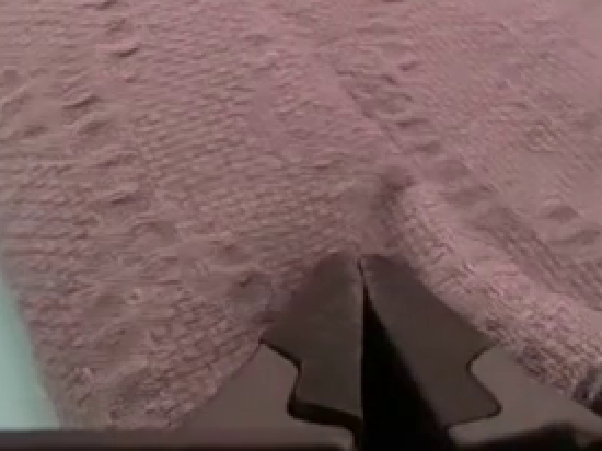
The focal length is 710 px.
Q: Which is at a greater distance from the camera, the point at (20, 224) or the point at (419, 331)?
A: the point at (20, 224)
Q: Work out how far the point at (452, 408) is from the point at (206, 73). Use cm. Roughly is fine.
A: 10 cm
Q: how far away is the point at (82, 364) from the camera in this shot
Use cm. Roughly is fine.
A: 12 cm
